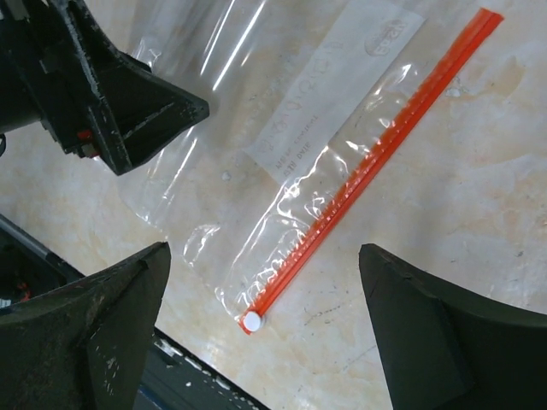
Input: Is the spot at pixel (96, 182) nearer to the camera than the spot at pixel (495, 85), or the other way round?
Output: the spot at pixel (495, 85)
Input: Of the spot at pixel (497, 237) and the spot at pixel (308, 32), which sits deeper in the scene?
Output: the spot at pixel (308, 32)
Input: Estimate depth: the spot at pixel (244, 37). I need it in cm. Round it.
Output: 26 cm
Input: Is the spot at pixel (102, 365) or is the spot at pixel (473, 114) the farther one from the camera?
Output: the spot at pixel (473, 114)
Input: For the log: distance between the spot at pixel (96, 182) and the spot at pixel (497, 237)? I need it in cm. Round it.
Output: 36 cm
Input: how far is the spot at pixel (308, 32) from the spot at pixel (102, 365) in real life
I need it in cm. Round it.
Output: 24 cm
